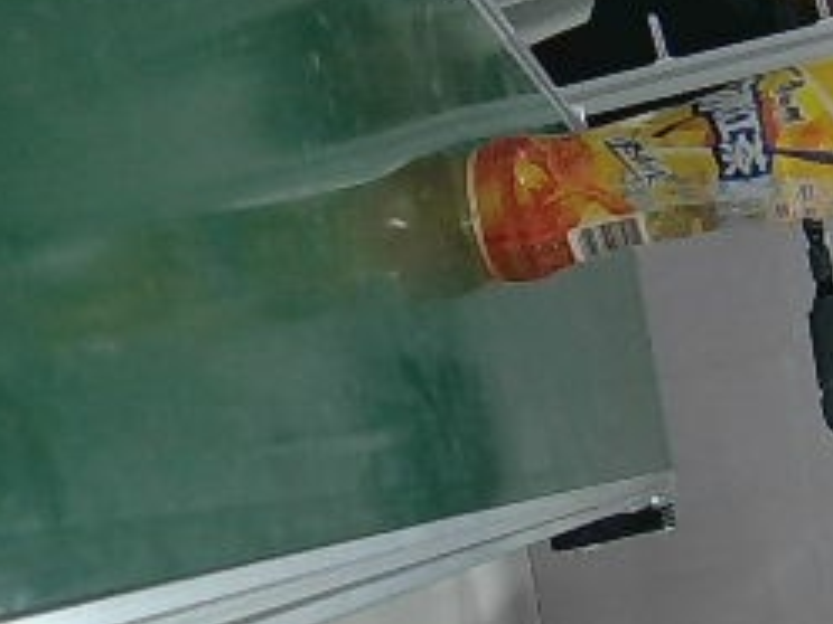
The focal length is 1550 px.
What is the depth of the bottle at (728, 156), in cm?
69.3
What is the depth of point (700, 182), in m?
0.69
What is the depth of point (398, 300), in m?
0.51
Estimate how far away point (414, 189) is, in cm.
56.8
